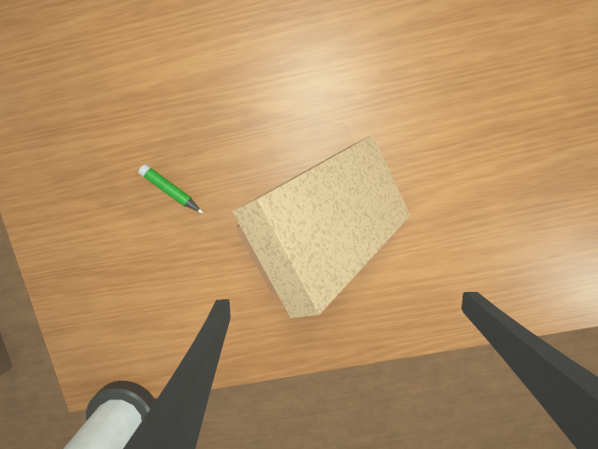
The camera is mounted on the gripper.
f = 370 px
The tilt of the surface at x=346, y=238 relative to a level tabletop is 52°.
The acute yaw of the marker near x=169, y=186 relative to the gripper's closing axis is 38°.
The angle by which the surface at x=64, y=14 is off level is 0°.
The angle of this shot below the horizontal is 79°.
